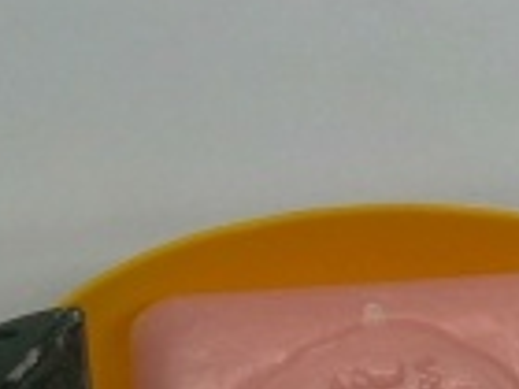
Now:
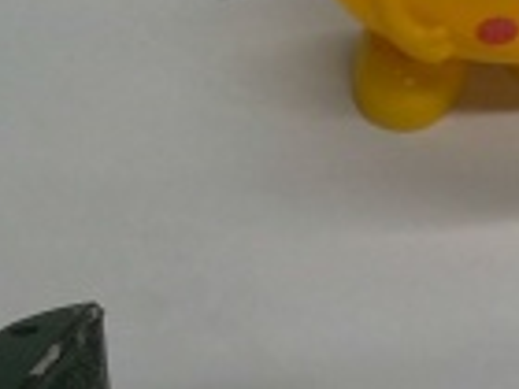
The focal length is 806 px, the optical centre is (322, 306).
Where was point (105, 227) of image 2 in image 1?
out of view
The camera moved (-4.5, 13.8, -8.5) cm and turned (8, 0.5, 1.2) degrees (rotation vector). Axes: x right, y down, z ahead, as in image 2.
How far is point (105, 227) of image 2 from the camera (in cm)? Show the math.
Same point in image 1: out of view, so can't triangulate
Estimated depth ≈ 20.1 cm
